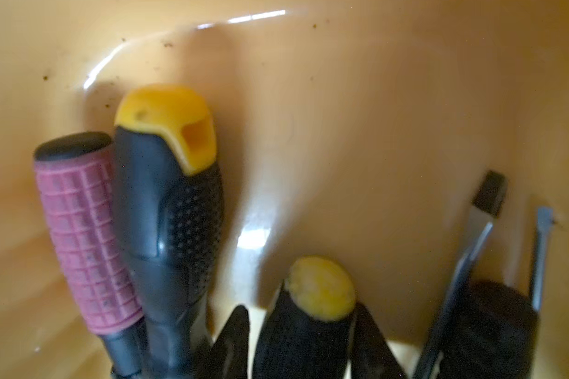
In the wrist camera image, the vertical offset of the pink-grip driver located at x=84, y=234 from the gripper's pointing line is 3.2 centimeters up.
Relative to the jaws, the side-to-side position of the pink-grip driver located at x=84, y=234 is 5.5 centimeters to the left.
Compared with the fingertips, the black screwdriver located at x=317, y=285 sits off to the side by 0.6 centimeters to the right.
